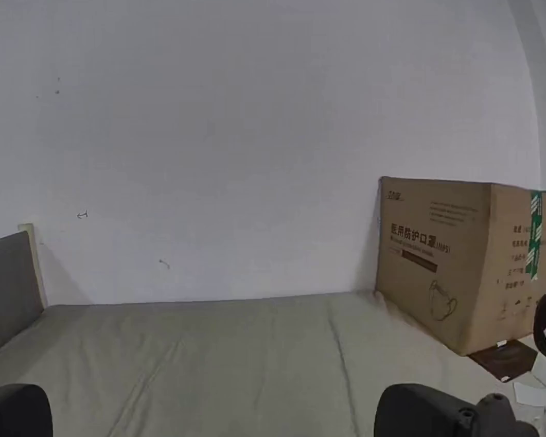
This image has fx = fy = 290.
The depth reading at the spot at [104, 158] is 1.005 m.
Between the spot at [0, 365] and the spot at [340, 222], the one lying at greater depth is the spot at [340, 222].
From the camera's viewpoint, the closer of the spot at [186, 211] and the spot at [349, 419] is the spot at [349, 419].
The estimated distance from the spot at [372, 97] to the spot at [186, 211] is 0.921 m.
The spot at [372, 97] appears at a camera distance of 1.176 m.
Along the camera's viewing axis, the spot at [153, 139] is 1.037 m out.
